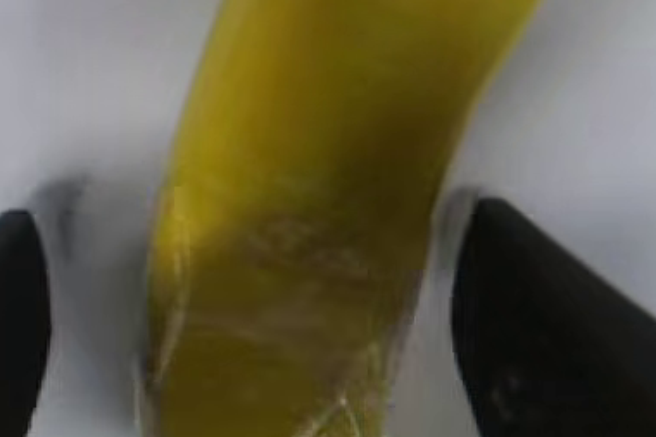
How far forward is the banana at column 396, row 132, measured from the fingertips along where the gripper points, in millimeters?
5 mm
To line the hand up with the banana at column 396, row 132, how far left or right, and how far up or down, in millimeters?
Right by 20 mm / up by 20 mm
